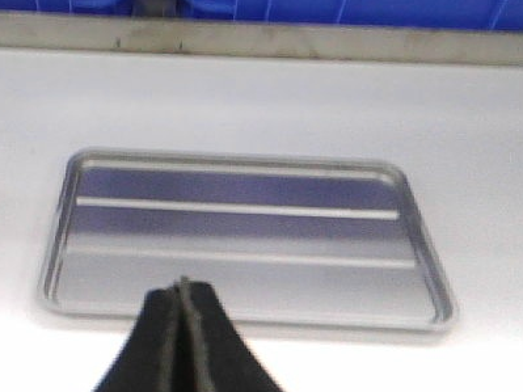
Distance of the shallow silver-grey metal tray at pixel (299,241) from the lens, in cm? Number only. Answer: 40.9
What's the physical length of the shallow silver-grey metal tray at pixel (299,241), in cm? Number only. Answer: 23.4
